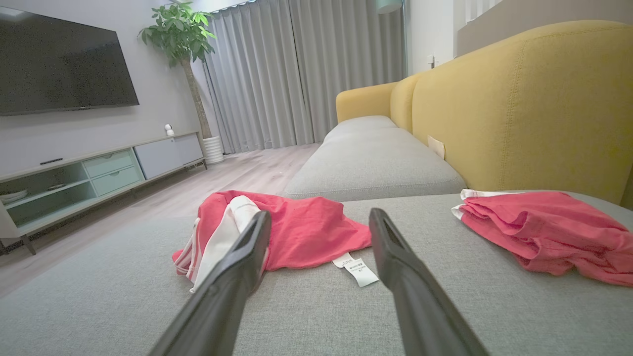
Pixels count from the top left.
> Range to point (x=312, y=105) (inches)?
148.6 in
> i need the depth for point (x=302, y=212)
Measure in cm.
33.9 cm
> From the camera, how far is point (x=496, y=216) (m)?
0.285 m
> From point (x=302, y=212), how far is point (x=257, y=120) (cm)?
399.3 cm
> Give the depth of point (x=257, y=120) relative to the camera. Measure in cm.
399.6 cm
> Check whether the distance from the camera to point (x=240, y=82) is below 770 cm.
yes
